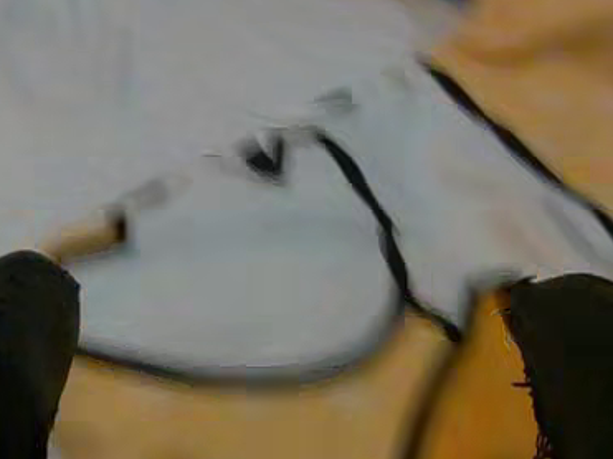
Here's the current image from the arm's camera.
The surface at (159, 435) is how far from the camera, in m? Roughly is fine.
0.17 m
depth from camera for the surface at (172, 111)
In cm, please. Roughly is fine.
27 cm
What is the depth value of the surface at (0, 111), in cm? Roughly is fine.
27 cm
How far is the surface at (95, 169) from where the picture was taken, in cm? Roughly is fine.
25 cm
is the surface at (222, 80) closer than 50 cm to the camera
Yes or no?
yes
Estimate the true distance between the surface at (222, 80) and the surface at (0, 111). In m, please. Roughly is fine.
0.09 m
